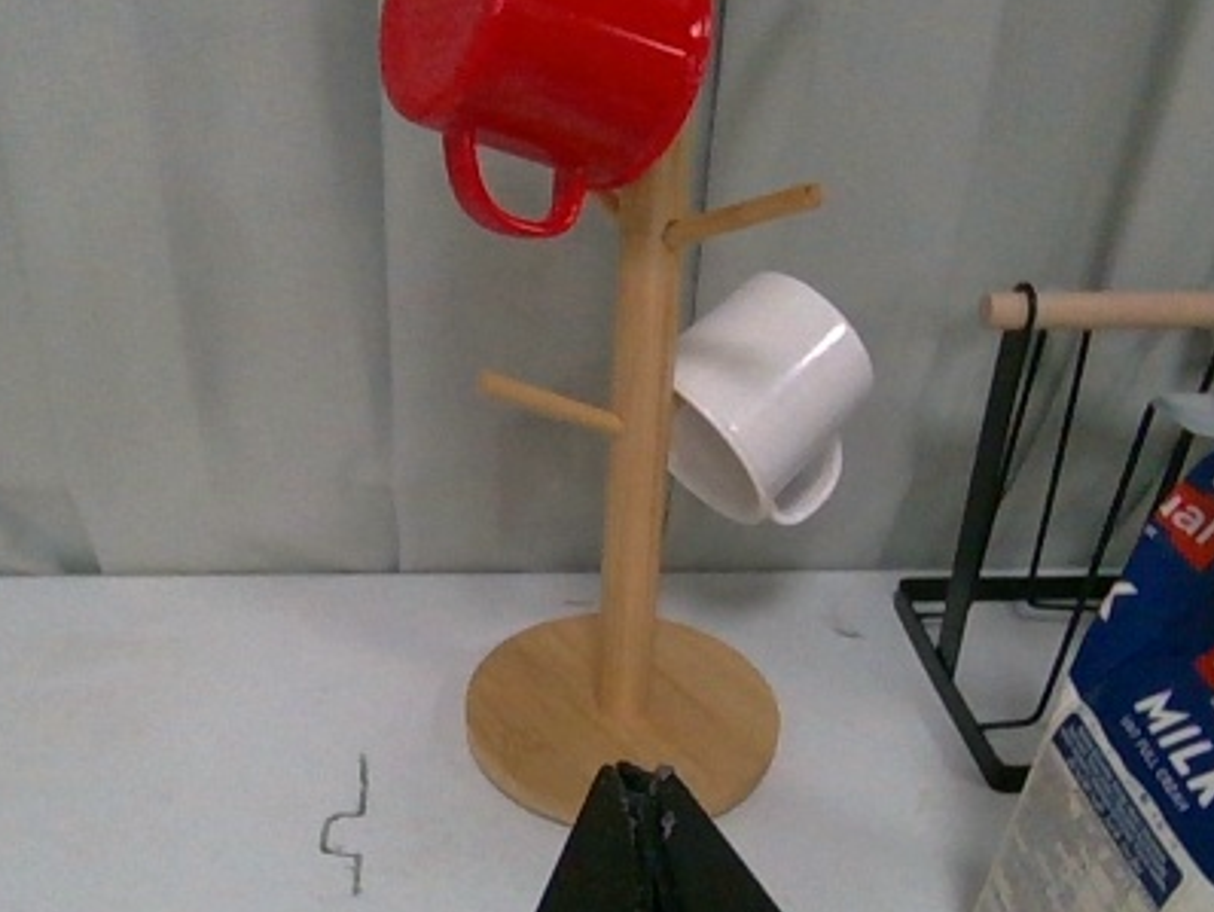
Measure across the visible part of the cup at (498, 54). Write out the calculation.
Physical span ≈ 8.9 cm
Edges: (383, 18), (685, 114)
Span in pixels = sqrt((685 - 383)^2 + (114 - 18)^2) = 317 px
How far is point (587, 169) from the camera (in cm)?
34.9
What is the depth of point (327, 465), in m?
0.540
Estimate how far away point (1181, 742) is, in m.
0.307
